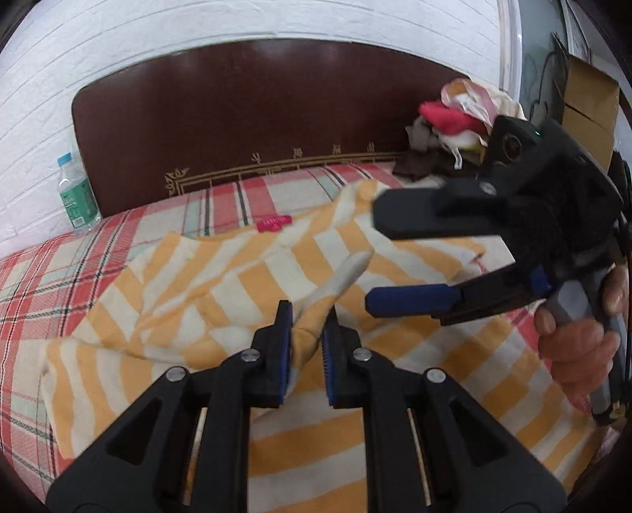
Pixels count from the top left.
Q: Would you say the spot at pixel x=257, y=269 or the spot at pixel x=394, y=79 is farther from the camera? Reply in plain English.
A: I think the spot at pixel x=394, y=79.
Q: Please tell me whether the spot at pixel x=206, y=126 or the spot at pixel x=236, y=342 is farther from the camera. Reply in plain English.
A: Farther: the spot at pixel x=206, y=126
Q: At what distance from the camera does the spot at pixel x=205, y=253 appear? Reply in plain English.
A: The spot at pixel x=205, y=253 sits about 240 millimeters away.
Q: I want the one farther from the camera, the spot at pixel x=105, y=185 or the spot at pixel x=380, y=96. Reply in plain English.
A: The spot at pixel x=380, y=96.
